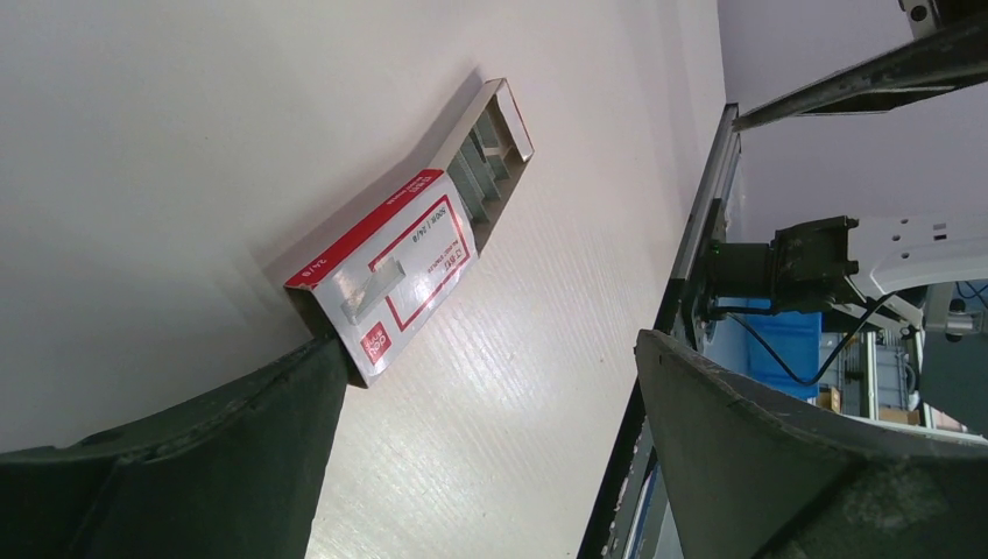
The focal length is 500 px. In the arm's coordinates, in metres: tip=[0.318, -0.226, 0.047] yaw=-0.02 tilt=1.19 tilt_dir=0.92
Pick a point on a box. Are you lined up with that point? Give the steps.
Box: pixel (368, 290)
Going straight down, the gripper lands at: (415, 334)
Error right in the picture ≈ -0.021 m
Error up in the picture ≈ 0.015 m
Picture right, in the arm's axes = (cos(yaw), sin(yaw)) = (cos(-0.02), sin(-0.02)) = (1.000, -0.020)
Picture up, in the arm's axes = (-sin(yaw), cos(yaw)) = (0.020, 1.000)
Move = error right * picture right + error up * picture up = -0.021 * (1.000, -0.020) + 0.015 * (0.020, 1.000) = (-0.021, 0.015) m
Target = tip + move = (0.318, -0.226) + (-0.021, 0.015) = (0.297, -0.211) m
Length of the move = sqrt((-0.021)^2 + 0.015^2) = 0.026 m
Lined up (within 0.02 m)? 0.026 >= 0.02, so no
